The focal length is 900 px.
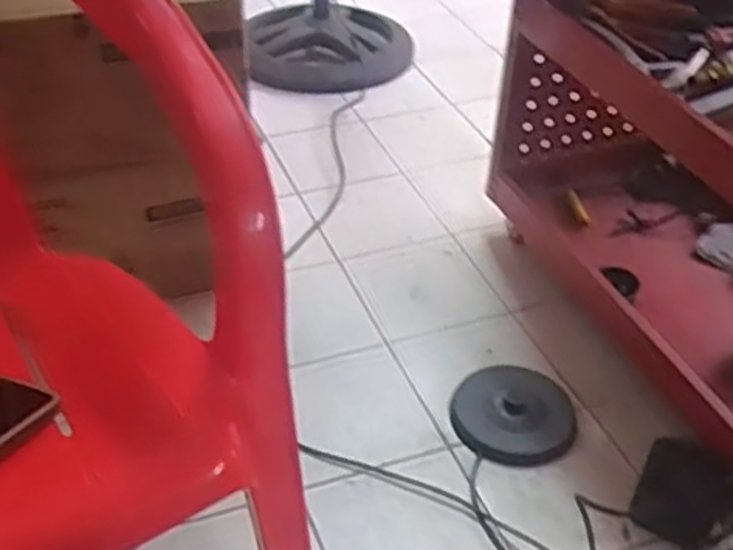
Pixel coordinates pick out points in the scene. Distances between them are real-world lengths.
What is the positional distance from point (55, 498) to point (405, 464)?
2.099ft

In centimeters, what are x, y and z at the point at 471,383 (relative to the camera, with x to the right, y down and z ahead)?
(14.4, 14.9, 124.8)

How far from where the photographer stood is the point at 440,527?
1.106m

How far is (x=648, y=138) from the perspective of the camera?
170.9 cm

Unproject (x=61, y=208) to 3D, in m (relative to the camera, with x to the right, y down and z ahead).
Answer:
(-0.450, -0.098, 1.303)

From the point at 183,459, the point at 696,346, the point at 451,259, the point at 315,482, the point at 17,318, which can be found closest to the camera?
the point at 183,459

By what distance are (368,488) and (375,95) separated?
1.294 m

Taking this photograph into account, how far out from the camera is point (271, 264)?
2.196 feet

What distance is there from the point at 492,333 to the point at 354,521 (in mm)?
395

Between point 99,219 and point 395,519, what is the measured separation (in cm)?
61.7

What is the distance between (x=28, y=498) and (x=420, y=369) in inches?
30.83

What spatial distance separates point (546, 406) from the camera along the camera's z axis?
4.044 feet

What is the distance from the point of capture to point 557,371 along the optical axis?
1.377 metres

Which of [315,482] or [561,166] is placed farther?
[561,166]

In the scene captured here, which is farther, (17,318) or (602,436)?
(602,436)

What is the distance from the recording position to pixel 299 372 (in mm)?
1315

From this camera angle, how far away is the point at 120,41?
2.395 ft

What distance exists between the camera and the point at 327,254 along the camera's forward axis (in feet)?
5.185

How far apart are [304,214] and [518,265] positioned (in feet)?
1.336

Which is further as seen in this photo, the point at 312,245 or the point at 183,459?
the point at 312,245

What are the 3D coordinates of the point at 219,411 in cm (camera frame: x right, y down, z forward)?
(-11.2, 10.4, 68.3)

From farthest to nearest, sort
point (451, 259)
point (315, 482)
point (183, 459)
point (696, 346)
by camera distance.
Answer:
1. point (451, 259)
2. point (696, 346)
3. point (315, 482)
4. point (183, 459)

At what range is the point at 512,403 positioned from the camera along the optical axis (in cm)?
122.8
